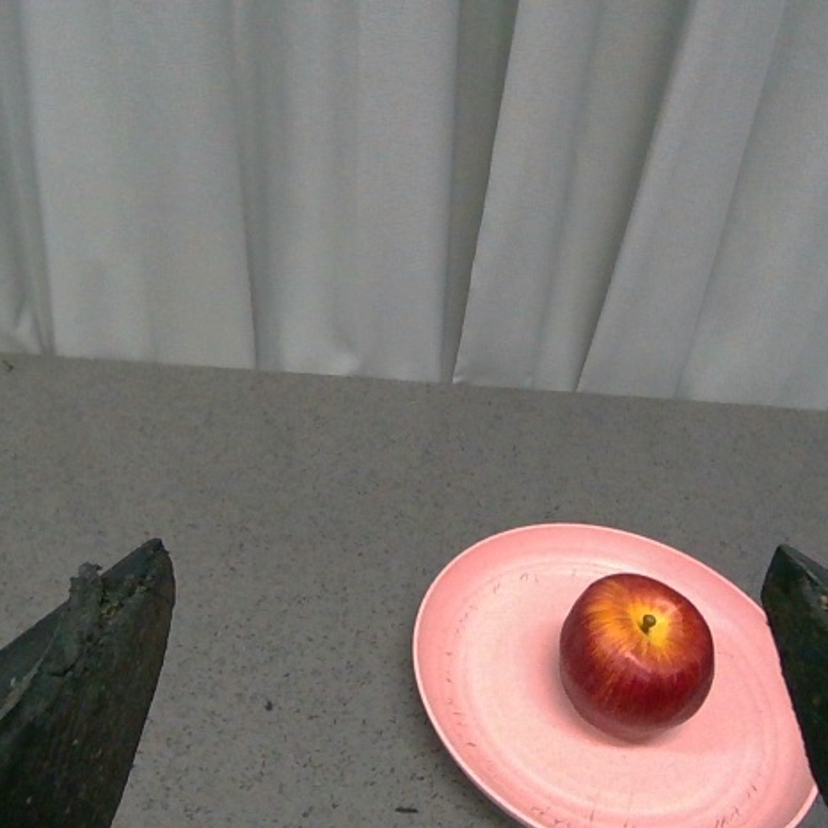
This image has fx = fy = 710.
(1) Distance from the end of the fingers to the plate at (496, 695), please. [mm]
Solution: 333 mm
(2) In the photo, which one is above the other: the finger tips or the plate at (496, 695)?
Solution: the finger tips
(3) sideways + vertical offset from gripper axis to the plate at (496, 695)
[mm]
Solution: 47 mm to the right and 264 mm down
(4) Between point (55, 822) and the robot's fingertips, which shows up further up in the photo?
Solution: the robot's fingertips
